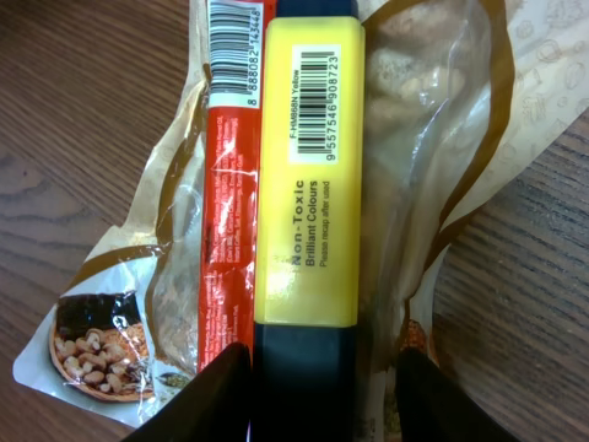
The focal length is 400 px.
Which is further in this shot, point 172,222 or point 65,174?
point 65,174

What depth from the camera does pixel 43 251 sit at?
0.199 meters

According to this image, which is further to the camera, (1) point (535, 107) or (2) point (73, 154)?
(2) point (73, 154)

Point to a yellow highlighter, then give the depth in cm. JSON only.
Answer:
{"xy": [311, 160], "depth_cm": 9.1}

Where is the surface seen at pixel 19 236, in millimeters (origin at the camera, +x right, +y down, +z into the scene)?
(-135, 8, 207)

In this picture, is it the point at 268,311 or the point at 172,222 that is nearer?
the point at 268,311

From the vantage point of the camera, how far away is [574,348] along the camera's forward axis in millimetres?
108

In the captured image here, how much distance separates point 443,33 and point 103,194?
6.07 inches

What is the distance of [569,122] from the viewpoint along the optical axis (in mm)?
101

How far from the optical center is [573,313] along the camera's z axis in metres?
0.109

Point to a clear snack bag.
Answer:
(149, 246)

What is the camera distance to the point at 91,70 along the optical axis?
0.629 feet

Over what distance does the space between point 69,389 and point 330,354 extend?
0.107m

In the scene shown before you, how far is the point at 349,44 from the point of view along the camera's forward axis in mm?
92

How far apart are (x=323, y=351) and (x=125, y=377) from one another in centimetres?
9.4

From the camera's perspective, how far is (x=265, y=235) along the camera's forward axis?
92mm

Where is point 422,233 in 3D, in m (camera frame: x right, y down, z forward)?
(0.037, 0.004, 0.112)

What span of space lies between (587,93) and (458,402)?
0.287ft

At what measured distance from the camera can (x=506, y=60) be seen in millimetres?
98
